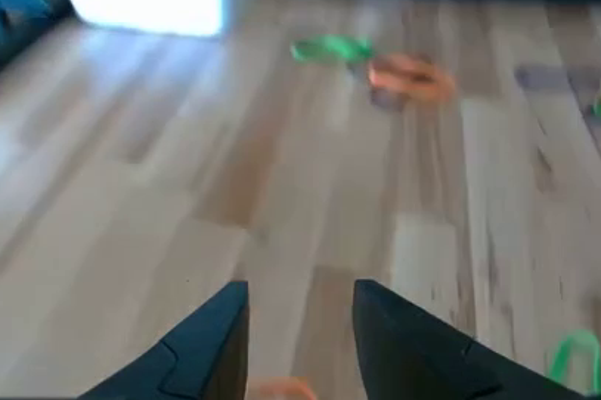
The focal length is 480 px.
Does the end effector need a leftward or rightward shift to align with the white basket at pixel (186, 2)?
Left, I think.
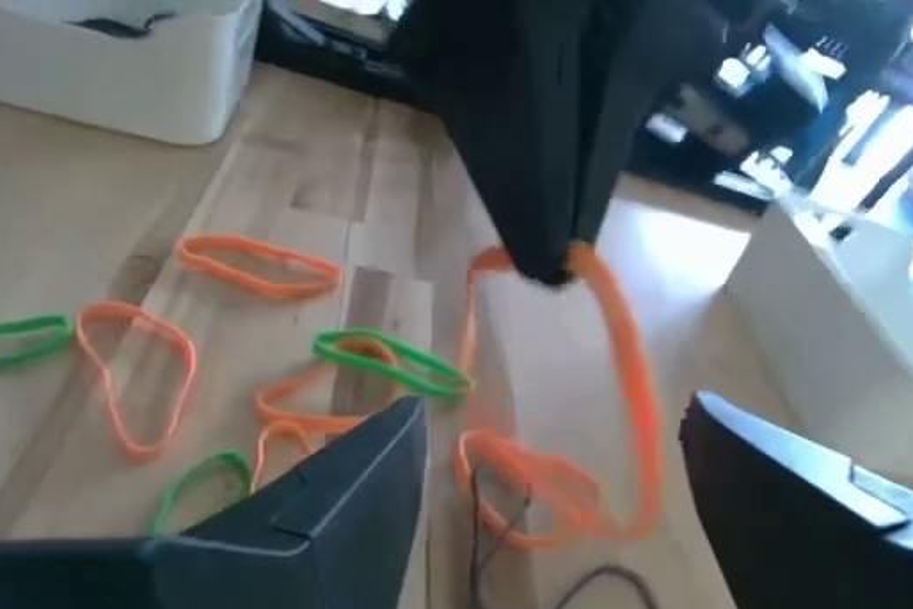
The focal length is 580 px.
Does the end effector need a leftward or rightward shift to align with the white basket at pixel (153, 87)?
Left, I think.
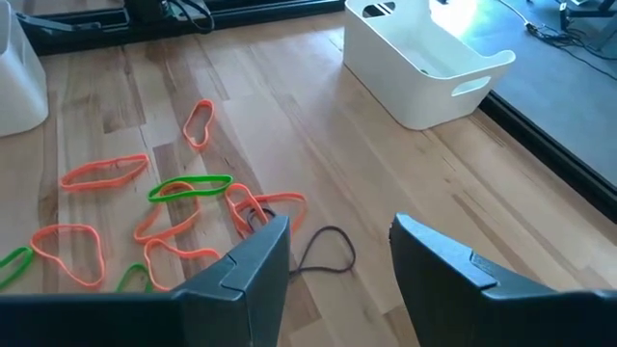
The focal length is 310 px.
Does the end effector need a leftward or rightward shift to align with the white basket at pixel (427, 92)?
Right, I think.
